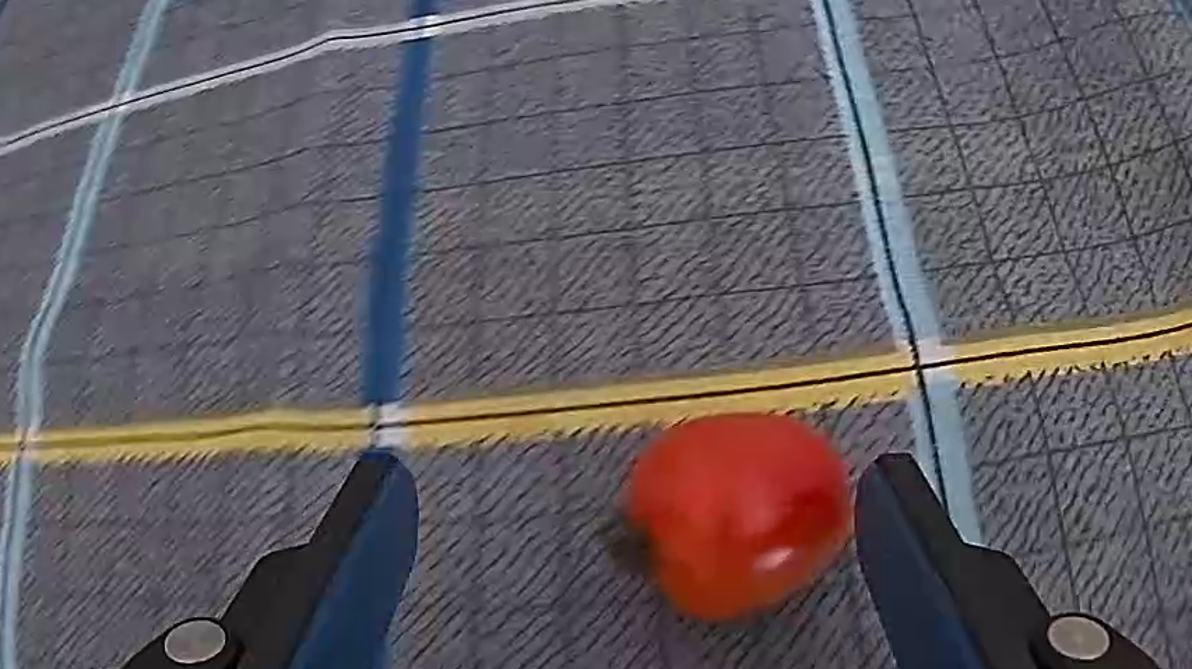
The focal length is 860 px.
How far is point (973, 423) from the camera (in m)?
0.139
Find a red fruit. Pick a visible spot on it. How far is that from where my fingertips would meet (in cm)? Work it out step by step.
Where the fingertips would meet: pixel (636, 472), depth ≈ 13.1 cm
Red fruit: pixel (741, 506), depth ≈ 10.8 cm
Ahead = object depth − fingertip depth = 10.8 − 13.1 = -2.3 cm
Right of the fingertips ≈ 1.4 cm
Down from the fingertips ≈ -0.1 cm
Total distance = √(ahead² + right² + down²) = √((-2.3)² + 1.4² + (-0.1)²) = 2.7 cm
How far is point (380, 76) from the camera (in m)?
0.205
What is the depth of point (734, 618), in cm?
12.9
